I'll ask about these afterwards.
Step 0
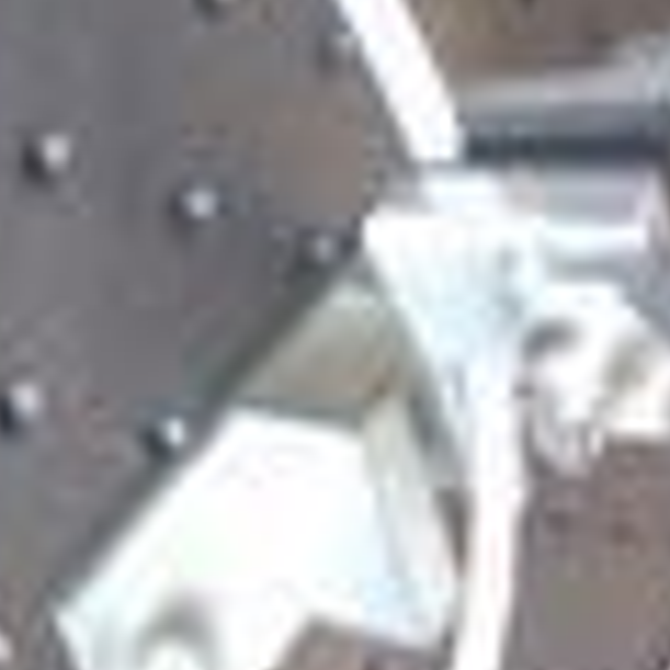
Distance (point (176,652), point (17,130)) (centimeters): 6
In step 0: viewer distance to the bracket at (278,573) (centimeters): 18
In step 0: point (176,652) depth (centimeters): 16
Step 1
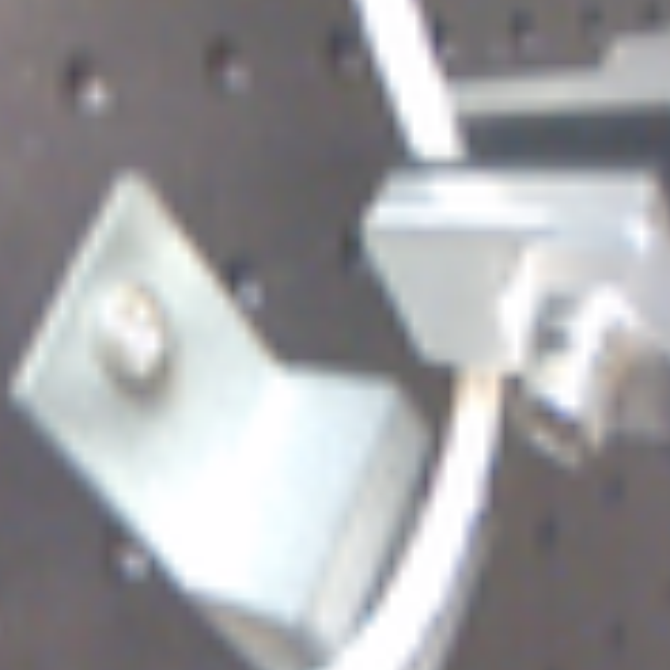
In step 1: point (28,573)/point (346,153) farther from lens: point (346,153)
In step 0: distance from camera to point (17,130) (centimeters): 15
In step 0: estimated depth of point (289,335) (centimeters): 18
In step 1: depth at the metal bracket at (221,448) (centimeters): 18
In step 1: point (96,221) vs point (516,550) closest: point (96,221)
